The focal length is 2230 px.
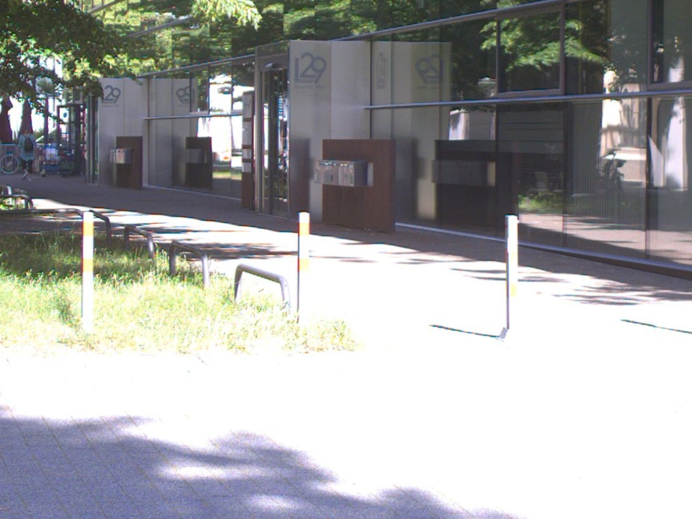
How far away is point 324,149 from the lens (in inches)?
1317

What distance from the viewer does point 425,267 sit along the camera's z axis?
2345 cm

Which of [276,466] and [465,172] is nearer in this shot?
[276,466]

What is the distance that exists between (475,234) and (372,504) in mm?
18540

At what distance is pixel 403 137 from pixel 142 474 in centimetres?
2292

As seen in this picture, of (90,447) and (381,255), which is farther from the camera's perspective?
(381,255)

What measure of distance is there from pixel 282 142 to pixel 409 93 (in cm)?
291

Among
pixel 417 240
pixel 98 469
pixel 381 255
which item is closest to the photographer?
pixel 98 469

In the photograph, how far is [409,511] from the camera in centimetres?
1007

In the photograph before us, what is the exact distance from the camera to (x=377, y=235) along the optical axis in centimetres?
2868

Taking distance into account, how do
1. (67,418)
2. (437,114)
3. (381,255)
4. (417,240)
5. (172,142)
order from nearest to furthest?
(67,418) < (381,255) < (417,240) < (437,114) < (172,142)

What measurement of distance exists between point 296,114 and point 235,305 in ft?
55.3

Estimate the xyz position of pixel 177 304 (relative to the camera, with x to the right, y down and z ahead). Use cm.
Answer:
(-139, 37, 1833)

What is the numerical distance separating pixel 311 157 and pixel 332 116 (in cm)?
69

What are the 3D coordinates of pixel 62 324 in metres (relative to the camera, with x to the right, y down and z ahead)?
(-2.00, 0.46, 15.70)

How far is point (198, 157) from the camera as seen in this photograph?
55.9 m

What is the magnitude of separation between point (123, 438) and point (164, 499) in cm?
166

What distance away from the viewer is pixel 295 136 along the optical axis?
115 ft

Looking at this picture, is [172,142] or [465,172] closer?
[465,172]

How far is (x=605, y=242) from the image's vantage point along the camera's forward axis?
27.5m

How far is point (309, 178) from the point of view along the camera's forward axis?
33.2m

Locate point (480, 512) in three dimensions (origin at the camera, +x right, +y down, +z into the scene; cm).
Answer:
(60, 113, 1007)

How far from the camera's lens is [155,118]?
182 feet
